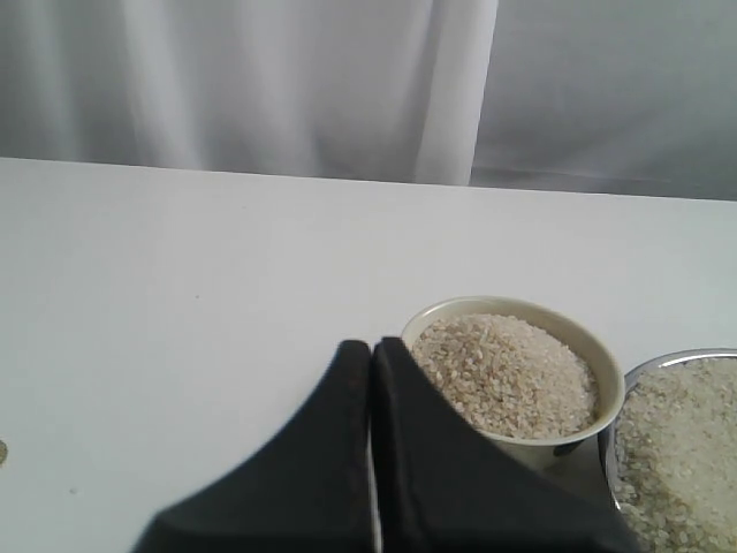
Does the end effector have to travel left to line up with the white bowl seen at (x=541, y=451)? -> no
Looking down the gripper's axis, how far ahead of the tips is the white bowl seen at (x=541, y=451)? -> In the gripper's forward direction, the gap from the tips to the white bowl seen at (x=541, y=451) measures 12.3 cm.
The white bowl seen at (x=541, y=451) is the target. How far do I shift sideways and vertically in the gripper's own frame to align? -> In gripper coordinates, pointing the fingers straight at the white bowl seen at (x=541, y=451) calls for a shift of 8.3 cm to the right and 11.5 cm down.
